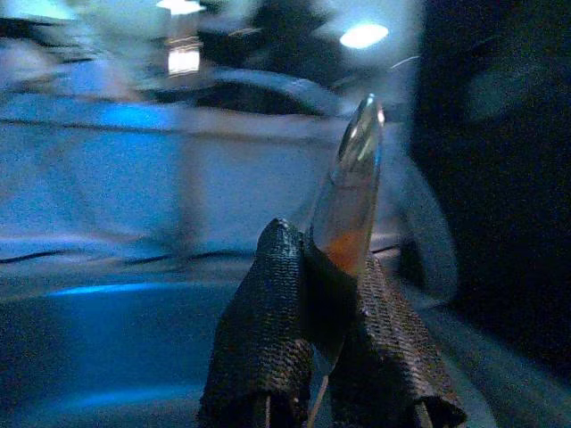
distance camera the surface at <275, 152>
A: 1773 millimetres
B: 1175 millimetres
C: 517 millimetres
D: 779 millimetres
C
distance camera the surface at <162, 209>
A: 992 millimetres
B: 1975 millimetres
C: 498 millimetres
C
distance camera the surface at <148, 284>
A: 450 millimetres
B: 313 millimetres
A
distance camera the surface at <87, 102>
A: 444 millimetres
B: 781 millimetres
A
